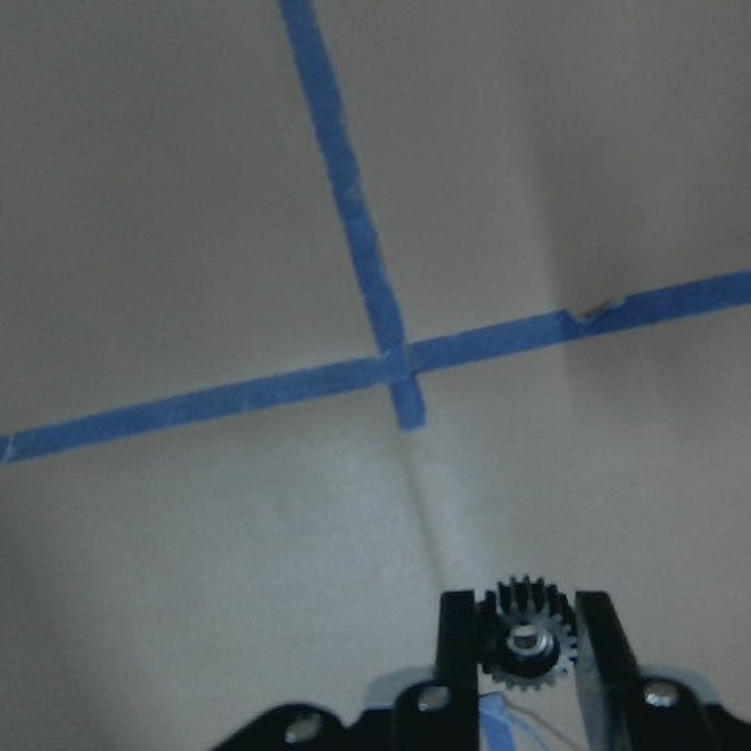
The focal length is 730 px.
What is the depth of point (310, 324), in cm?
22.4
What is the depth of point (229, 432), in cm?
23.7
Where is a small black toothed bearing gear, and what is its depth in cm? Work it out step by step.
Pixel: (528, 618)
Edges: (528, 578), (528, 687)
Apparent size = 687 - 578 = 109 px
Real size ~ 2.1 cm
Distance from the camera = focal length * real size / apparent size = 730 * 2.1 / 109 = 14.1 cm
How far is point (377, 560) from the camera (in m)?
0.244
